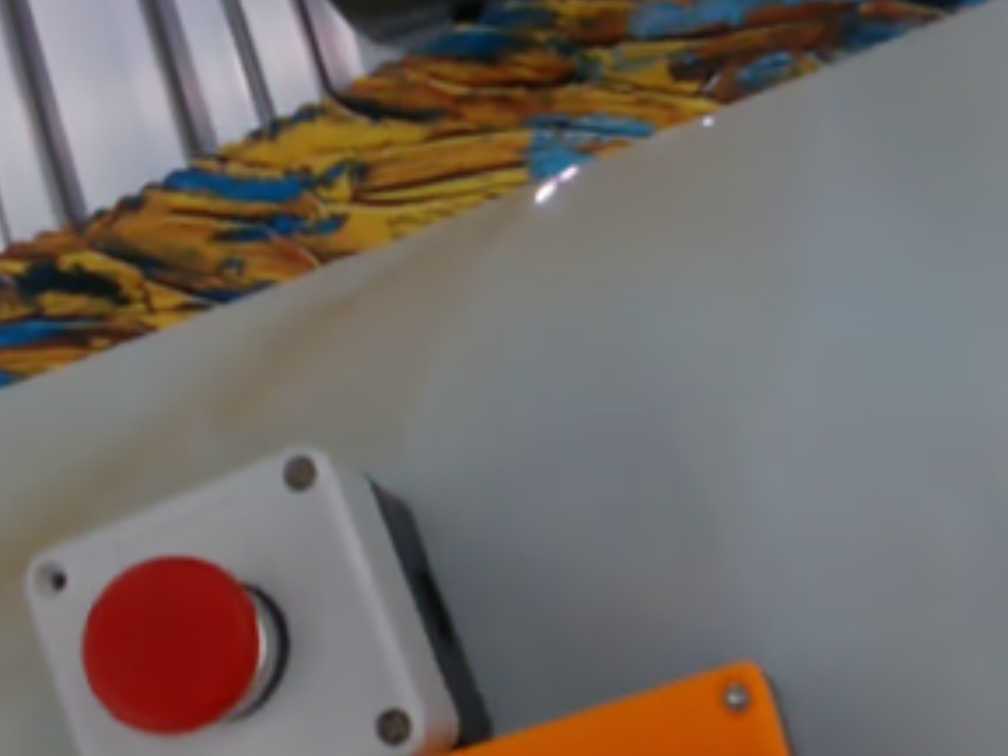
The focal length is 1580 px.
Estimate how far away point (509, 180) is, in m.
0.416
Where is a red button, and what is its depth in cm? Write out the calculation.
Position in the image: (176, 642)
Endpoints: (110, 712), (241, 581)
Span in pixels = √((241 − 110)² + (712 − 581)²) = 185 px
True span ≈ 3.5 cm
Distance = focal length × true span ÷ span in pixels = 1580 × 3.5 ÷ 185 = 29.9 cm
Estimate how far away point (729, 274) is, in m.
0.405
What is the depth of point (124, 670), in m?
0.309
